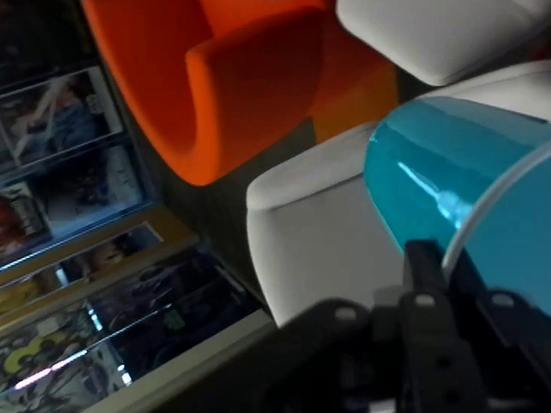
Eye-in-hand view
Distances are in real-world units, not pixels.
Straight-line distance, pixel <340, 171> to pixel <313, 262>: 18 cm.
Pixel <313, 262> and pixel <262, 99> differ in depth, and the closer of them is pixel <313, 262>.
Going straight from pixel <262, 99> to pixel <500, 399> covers 118 cm.
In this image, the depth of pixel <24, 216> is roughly 456 cm.
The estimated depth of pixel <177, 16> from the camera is 171 cm.
